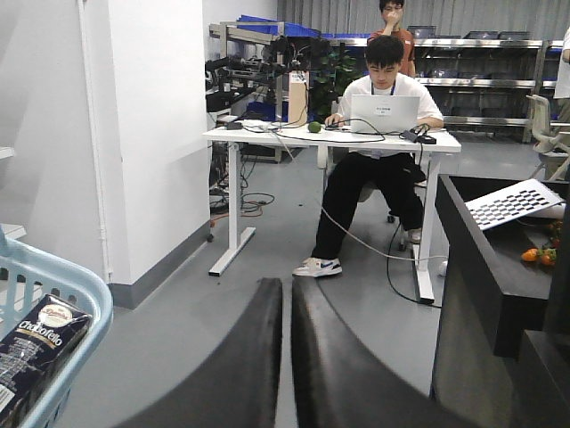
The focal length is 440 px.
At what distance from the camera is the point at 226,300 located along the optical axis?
203.7cm

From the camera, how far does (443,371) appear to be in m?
1.244

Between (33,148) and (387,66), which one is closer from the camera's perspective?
(33,148)

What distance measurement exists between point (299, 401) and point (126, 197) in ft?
6.067

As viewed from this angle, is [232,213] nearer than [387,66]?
No

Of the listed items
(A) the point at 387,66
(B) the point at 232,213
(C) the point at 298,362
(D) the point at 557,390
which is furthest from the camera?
(B) the point at 232,213

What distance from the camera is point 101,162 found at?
179.4cm

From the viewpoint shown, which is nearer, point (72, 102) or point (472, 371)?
point (472, 371)

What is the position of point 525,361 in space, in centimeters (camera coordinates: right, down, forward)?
(28.8, 19.1, 52.5)

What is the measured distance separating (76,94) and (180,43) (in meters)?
0.637

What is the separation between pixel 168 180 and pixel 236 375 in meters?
2.170

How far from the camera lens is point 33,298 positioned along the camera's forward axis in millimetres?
404

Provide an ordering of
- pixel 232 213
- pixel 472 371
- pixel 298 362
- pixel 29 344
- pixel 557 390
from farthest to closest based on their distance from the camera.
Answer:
1. pixel 232 213
2. pixel 472 371
3. pixel 557 390
4. pixel 29 344
5. pixel 298 362

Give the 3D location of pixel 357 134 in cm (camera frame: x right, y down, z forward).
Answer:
(37.4, -32.2, 217.0)

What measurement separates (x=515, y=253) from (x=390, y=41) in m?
1.584

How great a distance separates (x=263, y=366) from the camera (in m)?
0.076

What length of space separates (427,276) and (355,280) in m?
0.354

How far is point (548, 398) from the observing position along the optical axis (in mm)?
450

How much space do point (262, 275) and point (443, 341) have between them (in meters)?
1.166

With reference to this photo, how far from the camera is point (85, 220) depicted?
188.9 centimetres

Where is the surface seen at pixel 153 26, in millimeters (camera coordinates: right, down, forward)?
(-547, -743, 1905)

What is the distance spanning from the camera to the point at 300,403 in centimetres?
9.6

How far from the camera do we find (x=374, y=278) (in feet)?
7.447
